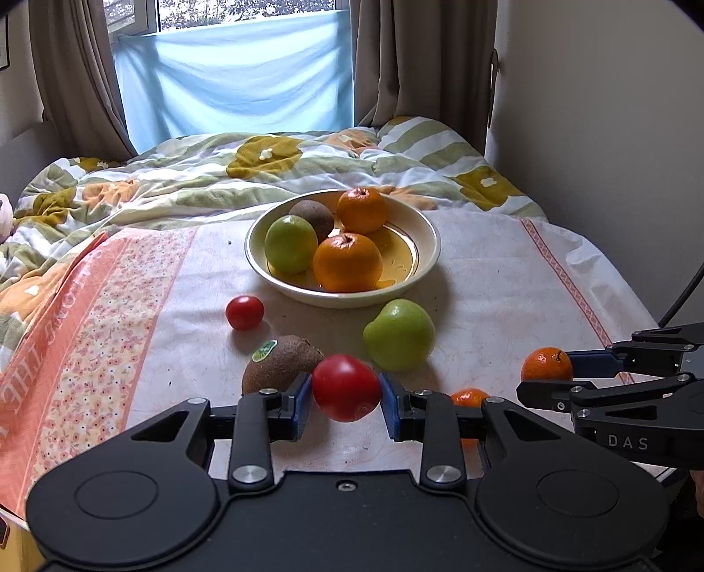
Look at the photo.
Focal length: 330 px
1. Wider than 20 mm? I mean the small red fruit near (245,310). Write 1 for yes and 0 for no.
1
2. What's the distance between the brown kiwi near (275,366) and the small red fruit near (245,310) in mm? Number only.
81
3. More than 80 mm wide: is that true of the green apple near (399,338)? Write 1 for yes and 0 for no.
0
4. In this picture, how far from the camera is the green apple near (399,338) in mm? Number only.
229
